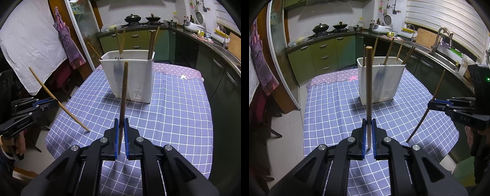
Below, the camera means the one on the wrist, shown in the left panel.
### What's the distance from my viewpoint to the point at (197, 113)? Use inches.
8.6

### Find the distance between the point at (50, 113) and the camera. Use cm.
144.2

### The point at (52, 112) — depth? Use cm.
146.3

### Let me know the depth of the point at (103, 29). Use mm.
1413

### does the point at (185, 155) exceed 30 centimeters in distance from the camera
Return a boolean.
false

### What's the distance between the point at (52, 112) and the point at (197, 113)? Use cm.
201.2

